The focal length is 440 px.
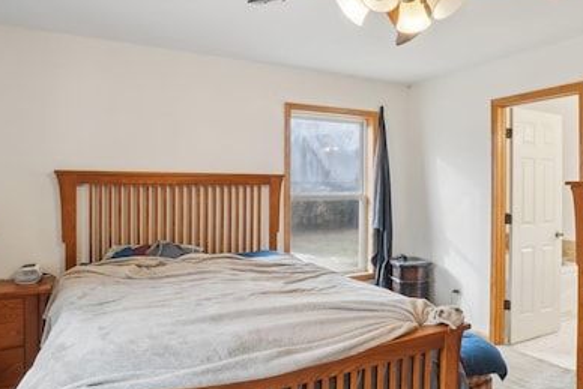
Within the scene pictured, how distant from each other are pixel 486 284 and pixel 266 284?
2229 mm

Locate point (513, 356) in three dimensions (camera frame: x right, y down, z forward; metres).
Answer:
(1.79, 1.30, 3.38)

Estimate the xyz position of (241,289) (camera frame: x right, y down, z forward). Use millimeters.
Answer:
(-250, 496, 2373)

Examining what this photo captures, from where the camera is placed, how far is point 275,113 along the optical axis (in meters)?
4.00

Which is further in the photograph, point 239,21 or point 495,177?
point 495,177

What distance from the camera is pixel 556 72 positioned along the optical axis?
3085mm

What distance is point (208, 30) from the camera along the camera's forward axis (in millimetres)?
3140

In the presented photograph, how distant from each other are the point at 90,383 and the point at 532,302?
364 centimetres

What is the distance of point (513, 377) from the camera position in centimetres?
300

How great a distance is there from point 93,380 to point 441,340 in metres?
1.33

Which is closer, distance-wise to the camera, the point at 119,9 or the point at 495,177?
the point at 119,9

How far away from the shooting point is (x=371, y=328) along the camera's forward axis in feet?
5.80

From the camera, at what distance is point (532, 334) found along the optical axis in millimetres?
3746

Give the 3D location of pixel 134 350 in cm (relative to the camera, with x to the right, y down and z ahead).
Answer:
(-50, 51, 153)

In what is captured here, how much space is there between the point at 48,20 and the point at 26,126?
0.74 m

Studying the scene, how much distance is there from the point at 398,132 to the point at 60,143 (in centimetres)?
304

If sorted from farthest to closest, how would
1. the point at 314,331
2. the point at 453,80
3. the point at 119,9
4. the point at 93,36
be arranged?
the point at 453,80 > the point at 93,36 > the point at 119,9 > the point at 314,331

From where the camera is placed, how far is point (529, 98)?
3.30 meters

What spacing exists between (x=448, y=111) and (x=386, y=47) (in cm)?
115

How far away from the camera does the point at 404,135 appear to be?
4603 millimetres

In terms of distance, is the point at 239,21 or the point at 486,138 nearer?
the point at 239,21

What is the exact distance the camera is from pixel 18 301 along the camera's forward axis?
9.41ft

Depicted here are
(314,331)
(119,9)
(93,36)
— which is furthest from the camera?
(93,36)
